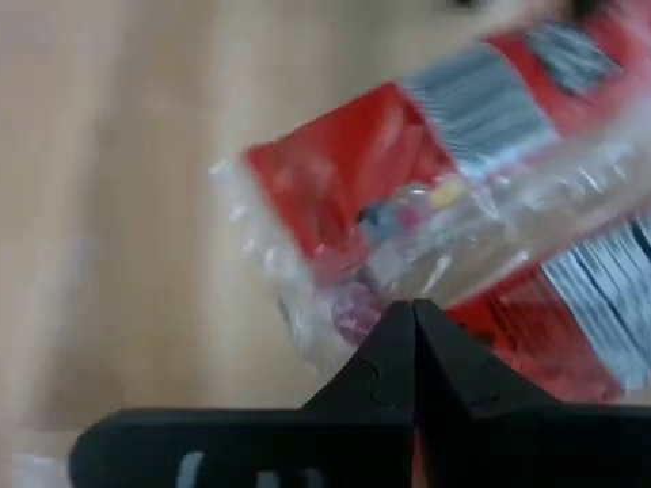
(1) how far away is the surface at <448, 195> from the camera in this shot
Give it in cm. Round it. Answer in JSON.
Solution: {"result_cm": 10}
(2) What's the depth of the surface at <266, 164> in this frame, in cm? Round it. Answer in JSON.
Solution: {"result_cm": 11}
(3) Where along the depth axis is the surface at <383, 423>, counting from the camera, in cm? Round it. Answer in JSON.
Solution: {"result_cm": 3}
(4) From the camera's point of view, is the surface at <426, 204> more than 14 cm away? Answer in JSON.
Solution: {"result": false}
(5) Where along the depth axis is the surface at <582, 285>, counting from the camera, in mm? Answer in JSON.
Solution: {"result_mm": 103}
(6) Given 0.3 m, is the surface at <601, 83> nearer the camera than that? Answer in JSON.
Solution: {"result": true}
